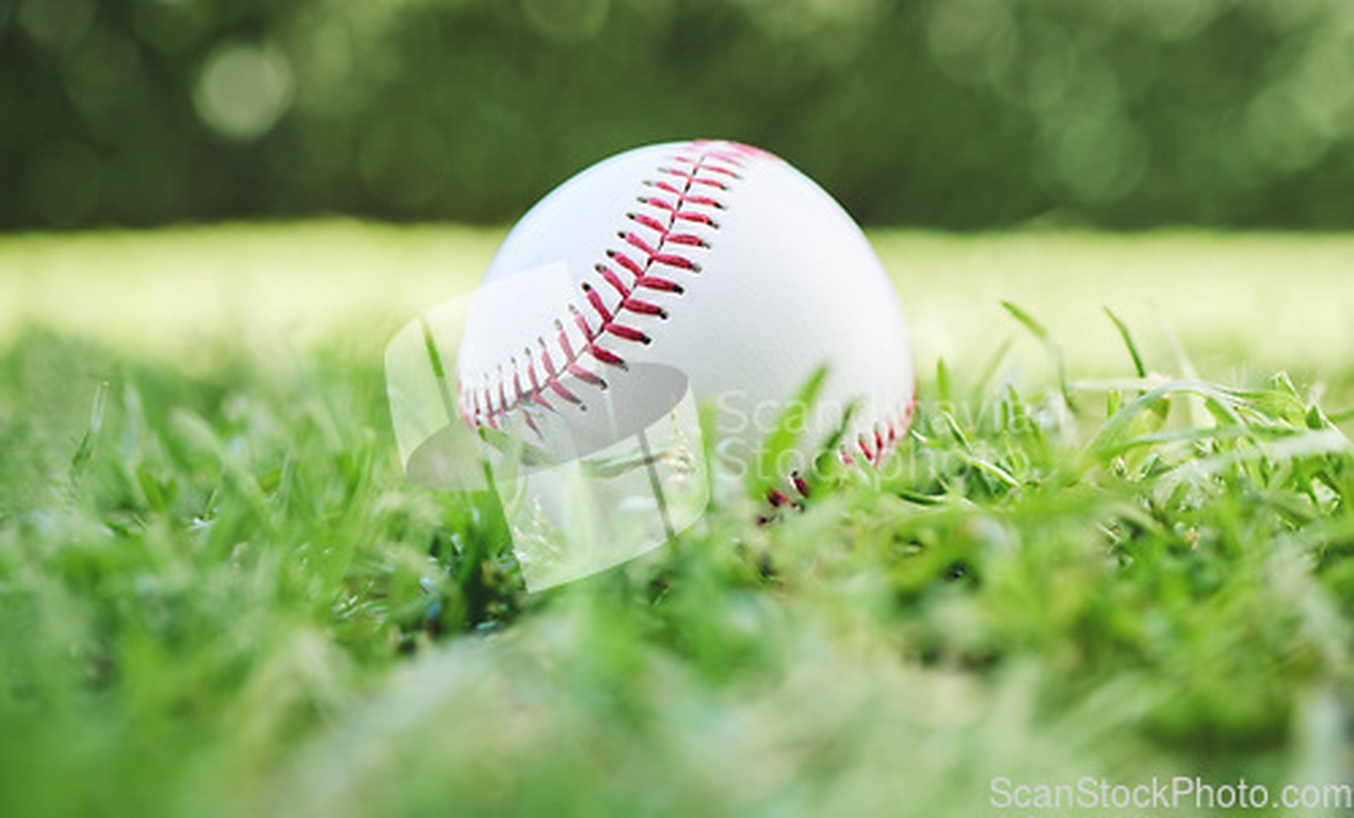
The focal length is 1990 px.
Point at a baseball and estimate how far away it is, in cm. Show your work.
Pixel: (691, 304)
Endpoints: (486, 299), (903, 320)
Size in the image = sqrt((903 - 486)^2 + (320 - 299)^2) = 418 px
Physical size ≈ 6.8 cm
Distance from the camera = focal length * physical size / size in the image = 1990 * 6.8 / 418 = 32.4 cm
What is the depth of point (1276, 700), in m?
0.257
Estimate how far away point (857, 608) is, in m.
0.263
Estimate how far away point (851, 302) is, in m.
0.328
